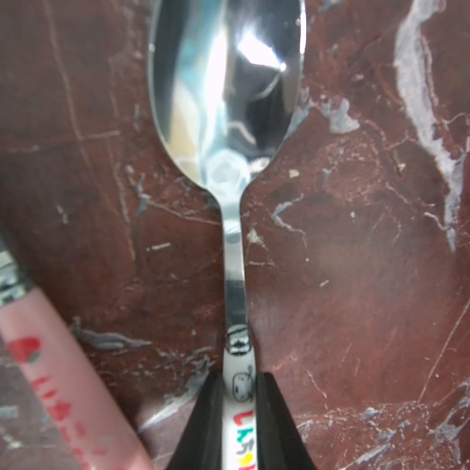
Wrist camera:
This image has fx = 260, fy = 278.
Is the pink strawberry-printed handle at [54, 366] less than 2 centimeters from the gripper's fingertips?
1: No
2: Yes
1
